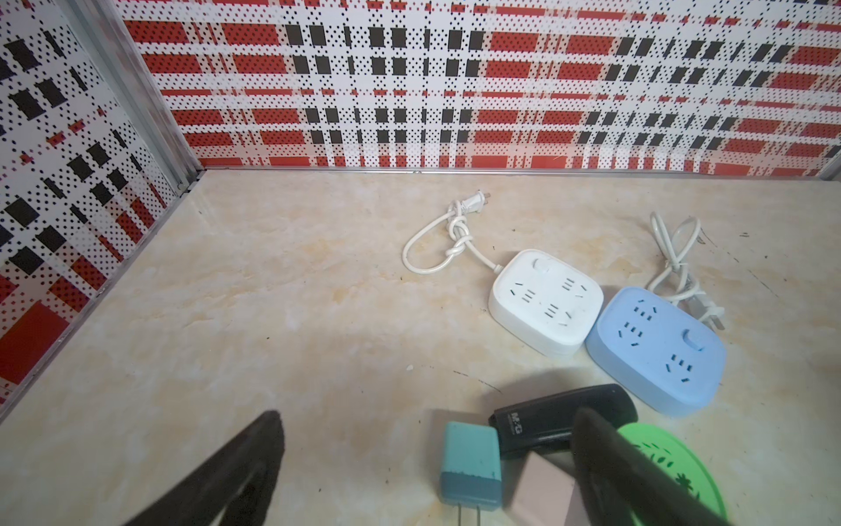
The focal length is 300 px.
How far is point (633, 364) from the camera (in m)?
0.257
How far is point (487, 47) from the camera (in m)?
0.430
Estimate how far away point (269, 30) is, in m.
0.392
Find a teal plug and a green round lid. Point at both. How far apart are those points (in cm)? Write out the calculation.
Teal plug: pixel (471, 470), depth ≈ 20.3 cm
Green round lid: pixel (658, 444), depth ≈ 19.8 cm
Difference across the image ≈ 12.6 cm
Depth difference = 20.3 - 19.8 = 0.5 cm
Straight-line distance = √(difference across the image² + depth difference²) = √(12.6² + 0.5²) = 12.6 cm
